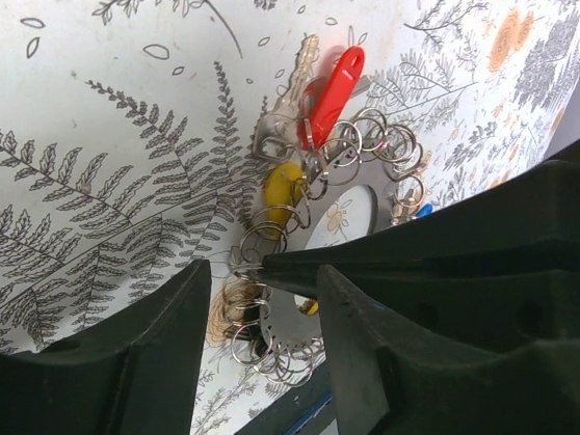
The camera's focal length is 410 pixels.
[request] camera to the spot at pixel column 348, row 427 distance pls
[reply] About 9.2 centimetres.
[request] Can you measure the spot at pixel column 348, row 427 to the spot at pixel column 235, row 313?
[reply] Roughly 12.1 centimetres.
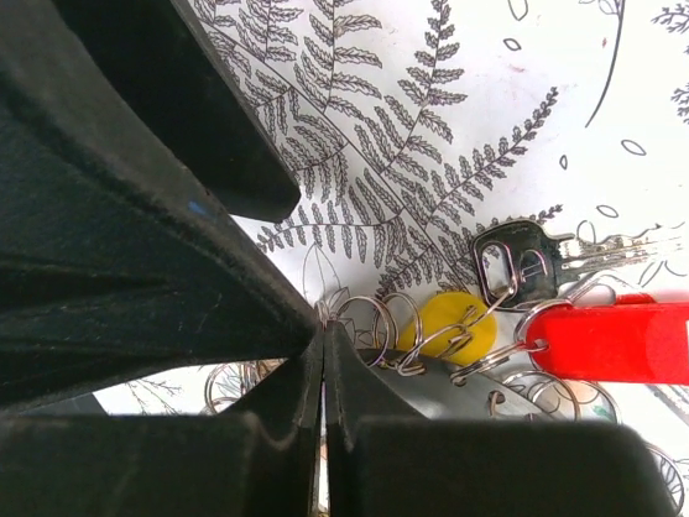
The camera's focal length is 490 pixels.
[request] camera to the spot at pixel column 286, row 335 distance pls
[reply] About 9.9 centimetres.
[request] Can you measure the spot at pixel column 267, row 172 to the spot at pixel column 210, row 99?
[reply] Roughly 2.4 centimetres.
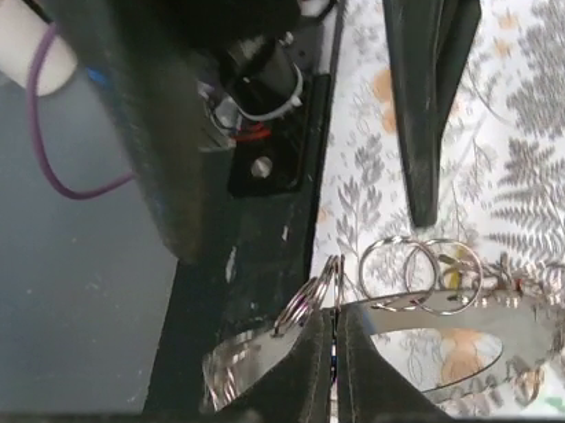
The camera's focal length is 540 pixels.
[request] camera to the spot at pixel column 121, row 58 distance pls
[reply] About 13.4 centimetres.
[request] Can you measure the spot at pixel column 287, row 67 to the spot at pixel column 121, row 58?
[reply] Roughly 35.4 centimetres.
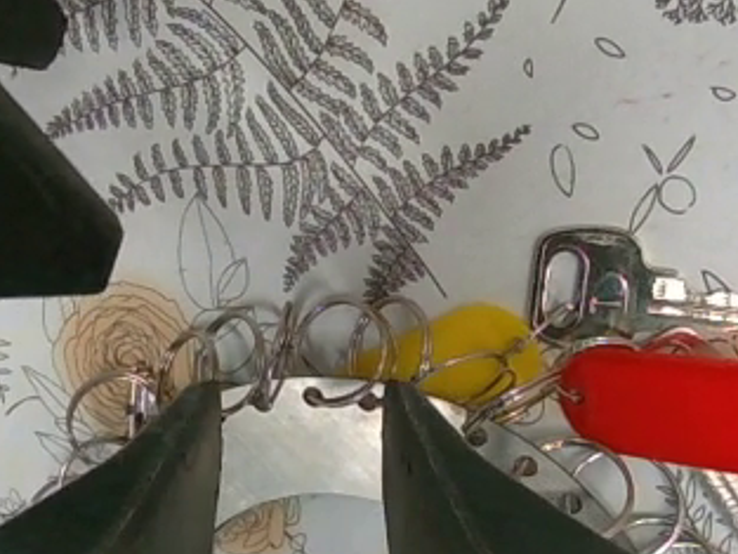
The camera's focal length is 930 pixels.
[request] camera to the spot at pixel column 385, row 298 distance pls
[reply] About 19.4 centimetres.
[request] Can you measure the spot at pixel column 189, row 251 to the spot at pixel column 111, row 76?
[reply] Roughly 4.2 centimetres.
